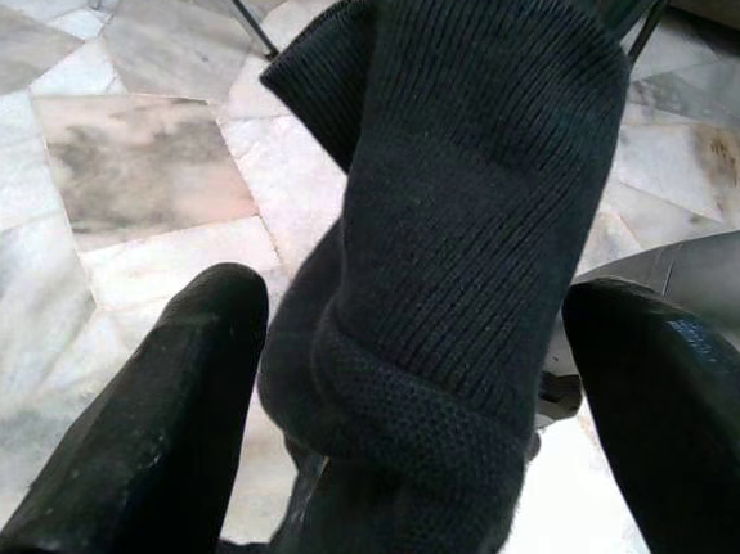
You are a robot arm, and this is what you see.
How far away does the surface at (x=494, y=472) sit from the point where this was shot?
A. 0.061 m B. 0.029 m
A
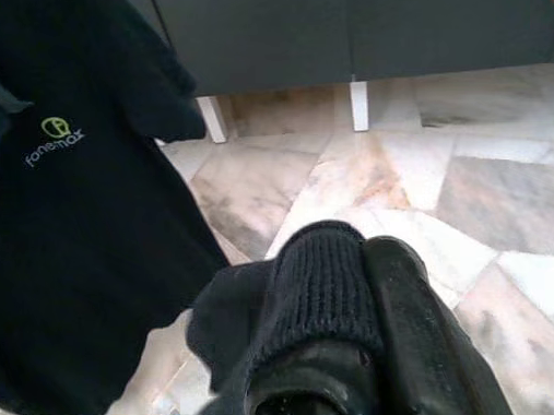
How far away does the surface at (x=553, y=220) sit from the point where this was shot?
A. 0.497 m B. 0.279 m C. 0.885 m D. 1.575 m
C
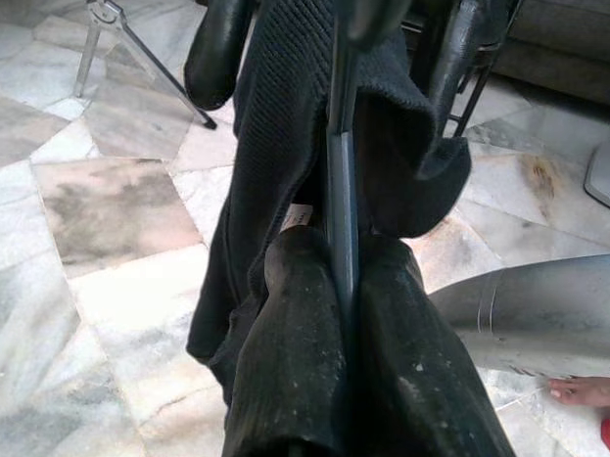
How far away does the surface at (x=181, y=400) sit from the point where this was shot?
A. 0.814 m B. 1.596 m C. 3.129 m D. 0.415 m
A
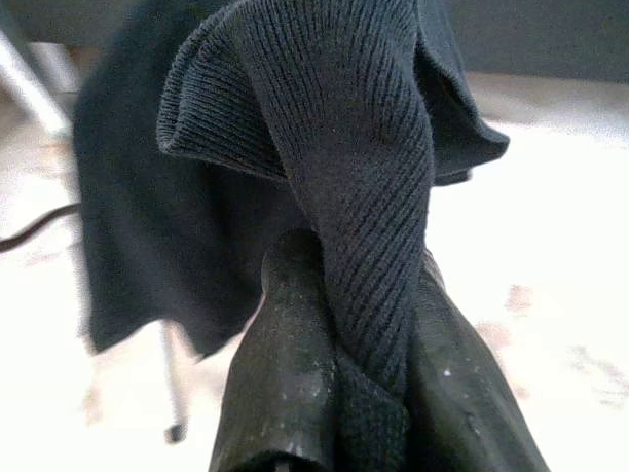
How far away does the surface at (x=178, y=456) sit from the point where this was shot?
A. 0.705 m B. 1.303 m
A
